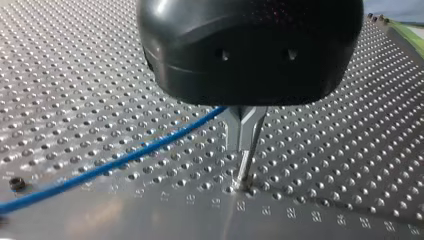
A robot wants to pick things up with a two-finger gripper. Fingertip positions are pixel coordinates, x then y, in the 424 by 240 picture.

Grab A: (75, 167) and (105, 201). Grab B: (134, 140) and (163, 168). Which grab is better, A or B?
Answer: B

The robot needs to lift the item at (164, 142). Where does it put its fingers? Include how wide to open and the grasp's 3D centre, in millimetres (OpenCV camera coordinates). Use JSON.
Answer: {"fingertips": [[133, 147], [150, 167]], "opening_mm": 30, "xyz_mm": [-64, 24, 262]}

